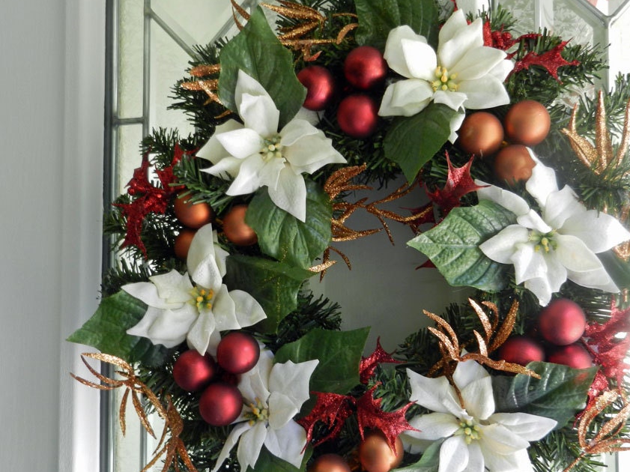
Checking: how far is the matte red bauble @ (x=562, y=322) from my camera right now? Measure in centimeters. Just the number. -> 63.2
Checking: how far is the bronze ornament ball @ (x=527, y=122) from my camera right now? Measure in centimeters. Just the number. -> 64.3
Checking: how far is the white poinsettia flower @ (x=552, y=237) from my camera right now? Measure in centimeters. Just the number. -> 64.0
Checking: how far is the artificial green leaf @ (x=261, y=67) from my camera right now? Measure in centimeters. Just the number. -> 66.8
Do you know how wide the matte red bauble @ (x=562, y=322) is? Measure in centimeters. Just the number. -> 3.9
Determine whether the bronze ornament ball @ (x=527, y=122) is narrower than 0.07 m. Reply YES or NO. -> YES
